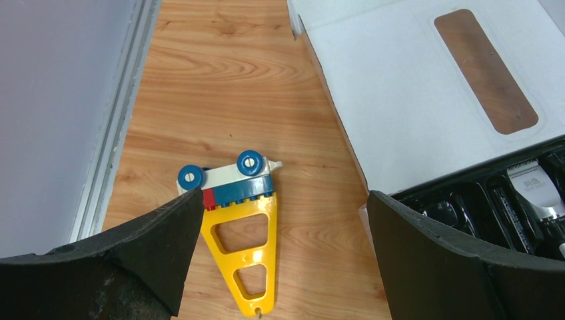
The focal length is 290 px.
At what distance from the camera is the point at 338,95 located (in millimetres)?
306

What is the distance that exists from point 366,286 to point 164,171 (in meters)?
0.278

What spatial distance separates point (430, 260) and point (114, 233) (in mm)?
97

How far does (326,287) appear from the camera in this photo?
320mm

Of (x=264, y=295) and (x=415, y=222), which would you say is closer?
(x=415, y=222)

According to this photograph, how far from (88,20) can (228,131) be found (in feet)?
0.831

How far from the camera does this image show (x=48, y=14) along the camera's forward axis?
0.336m

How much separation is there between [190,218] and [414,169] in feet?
0.739

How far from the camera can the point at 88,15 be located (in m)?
0.392

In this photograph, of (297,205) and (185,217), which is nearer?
(185,217)

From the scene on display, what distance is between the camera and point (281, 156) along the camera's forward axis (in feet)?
1.168

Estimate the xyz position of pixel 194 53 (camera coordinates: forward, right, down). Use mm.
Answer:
(396, -129, -152)

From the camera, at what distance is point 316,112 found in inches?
14.34

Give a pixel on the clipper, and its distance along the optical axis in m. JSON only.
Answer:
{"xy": [534, 190], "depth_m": 0.283}

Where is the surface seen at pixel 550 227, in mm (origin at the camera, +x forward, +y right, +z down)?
(270, 249, 61)

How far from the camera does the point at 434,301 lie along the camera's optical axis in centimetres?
8.4

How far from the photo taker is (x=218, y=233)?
1.119 feet
